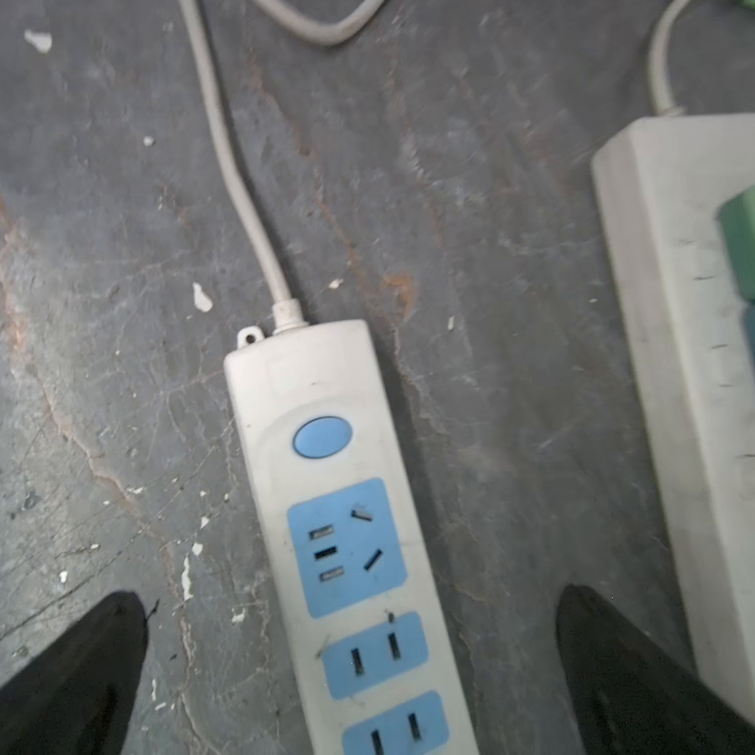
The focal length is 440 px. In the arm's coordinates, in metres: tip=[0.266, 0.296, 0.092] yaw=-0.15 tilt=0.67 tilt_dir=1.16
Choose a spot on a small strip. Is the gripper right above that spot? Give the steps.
Small strip: pixel (312, 388)
Going straight down, the gripper lands at: (312, 550)
Error right in the picture: about 0.000 m
Error up in the picture: about 0.049 m
Picture right, in the arm's axes = (cos(yaw), sin(yaw)) = (cos(-0.15), sin(-0.15)) = (0.989, -0.149)
Picture up, in the arm's axes = (-sin(yaw), cos(yaw)) = (0.149, 0.989)
Move = error right * picture right + error up * picture up = 0.000 * (0.989, -0.149) + 0.049 * (0.149, 0.989) = (0.007, 0.048) m
Target = tip + move = (0.266, 0.296) + (0.007, 0.048) = (0.273, 0.344) m
Length of the move = sqrt(0.007^2 + 0.048^2) = 0.049 m
Lined up (within 0.02 m)? 0.049 >= 0.02, so no
